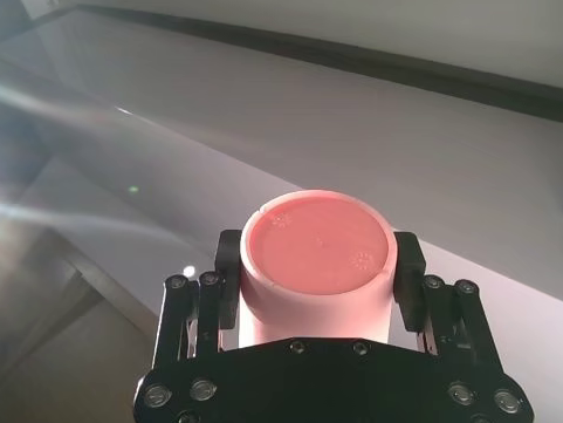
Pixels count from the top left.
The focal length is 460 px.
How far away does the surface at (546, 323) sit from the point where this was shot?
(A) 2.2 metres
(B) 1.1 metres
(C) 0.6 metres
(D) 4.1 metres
(C)
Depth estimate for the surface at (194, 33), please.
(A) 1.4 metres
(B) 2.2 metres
(A)
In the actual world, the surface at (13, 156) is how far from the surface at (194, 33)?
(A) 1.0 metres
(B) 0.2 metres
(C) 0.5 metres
(A)
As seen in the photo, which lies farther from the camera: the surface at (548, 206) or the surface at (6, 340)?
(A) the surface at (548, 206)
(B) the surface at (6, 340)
(B)
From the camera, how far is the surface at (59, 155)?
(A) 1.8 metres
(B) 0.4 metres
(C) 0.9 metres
(A)
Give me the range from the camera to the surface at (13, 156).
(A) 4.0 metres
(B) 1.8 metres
(B)
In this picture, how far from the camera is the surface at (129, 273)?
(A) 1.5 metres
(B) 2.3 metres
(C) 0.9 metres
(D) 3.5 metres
(A)
